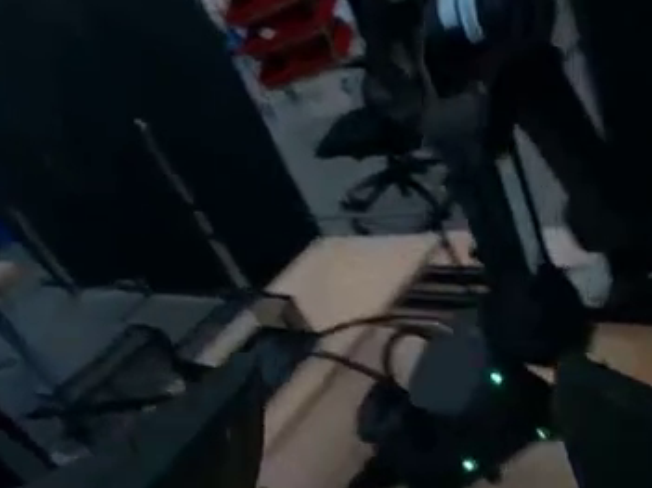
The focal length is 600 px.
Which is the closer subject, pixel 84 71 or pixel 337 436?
pixel 337 436

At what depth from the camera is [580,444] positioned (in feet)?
0.305

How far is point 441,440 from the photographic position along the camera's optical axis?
449 millimetres

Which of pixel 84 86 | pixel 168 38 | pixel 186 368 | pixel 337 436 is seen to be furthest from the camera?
pixel 84 86

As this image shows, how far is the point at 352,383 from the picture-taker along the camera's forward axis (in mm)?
763

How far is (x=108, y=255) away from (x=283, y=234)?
1348mm

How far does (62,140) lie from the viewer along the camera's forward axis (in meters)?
2.742

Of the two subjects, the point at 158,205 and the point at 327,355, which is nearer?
the point at 327,355

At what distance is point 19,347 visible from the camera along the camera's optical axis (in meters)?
2.713

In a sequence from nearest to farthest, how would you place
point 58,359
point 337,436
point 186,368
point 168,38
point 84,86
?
point 186,368
point 337,436
point 168,38
point 84,86
point 58,359

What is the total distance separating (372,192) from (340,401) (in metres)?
2.280

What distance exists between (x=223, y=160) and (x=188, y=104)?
22.4cm

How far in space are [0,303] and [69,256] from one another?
879 millimetres

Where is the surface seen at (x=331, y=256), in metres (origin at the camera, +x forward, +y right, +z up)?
(0.744, 0.007, -0.017)

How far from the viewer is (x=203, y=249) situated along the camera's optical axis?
8.635 feet

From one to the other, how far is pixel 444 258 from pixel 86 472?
0.827 m

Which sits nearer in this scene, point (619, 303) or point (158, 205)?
point (619, 303)

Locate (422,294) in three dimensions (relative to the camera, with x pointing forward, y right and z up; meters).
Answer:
(0.833, 0.135, -0.071)

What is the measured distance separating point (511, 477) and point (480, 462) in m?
0.111

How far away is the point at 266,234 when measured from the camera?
2.331m

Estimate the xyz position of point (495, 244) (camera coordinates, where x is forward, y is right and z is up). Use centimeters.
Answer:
(43.5, 12.3, 0.0)

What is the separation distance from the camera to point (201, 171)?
2.324 metres

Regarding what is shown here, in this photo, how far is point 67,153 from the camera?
2.790m
